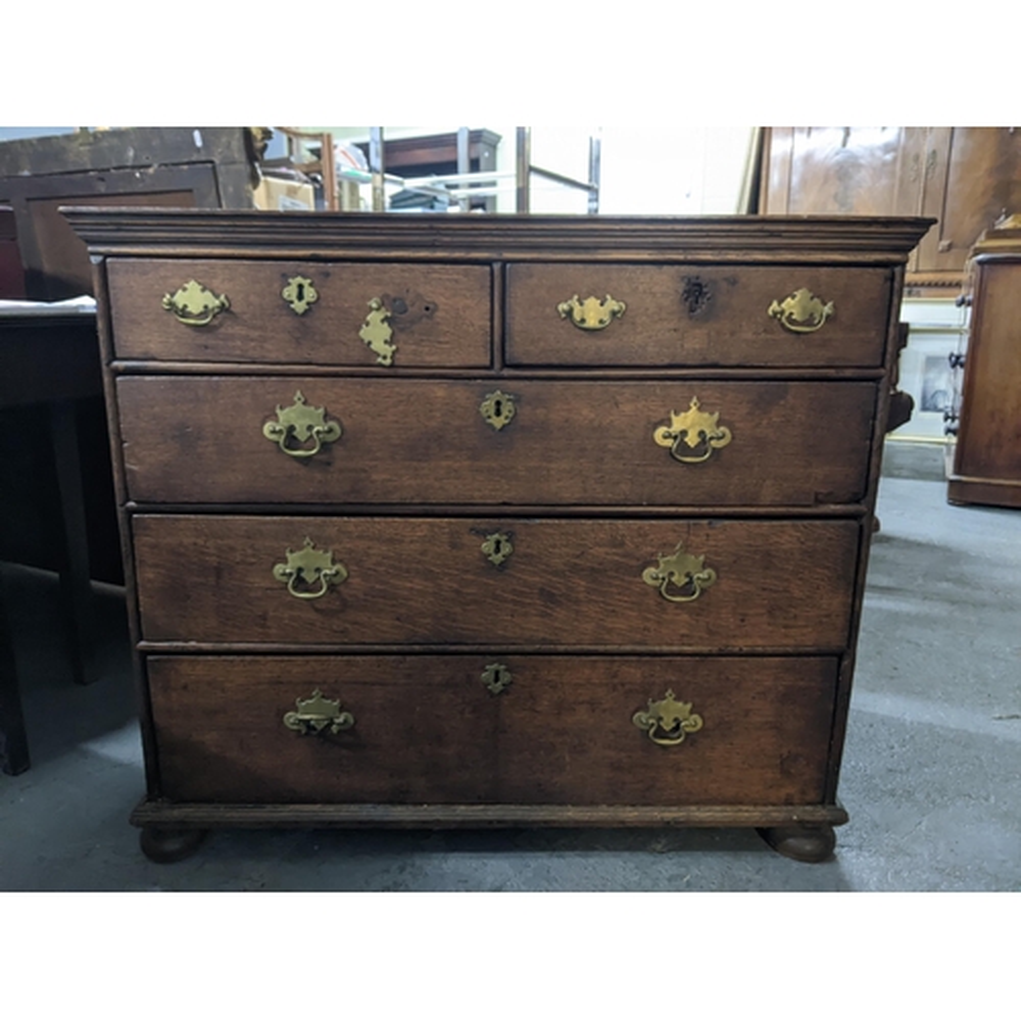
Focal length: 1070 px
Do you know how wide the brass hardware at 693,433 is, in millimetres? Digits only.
91
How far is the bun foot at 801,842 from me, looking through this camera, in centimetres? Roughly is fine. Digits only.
141
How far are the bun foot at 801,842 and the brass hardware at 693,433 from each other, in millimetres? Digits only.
571
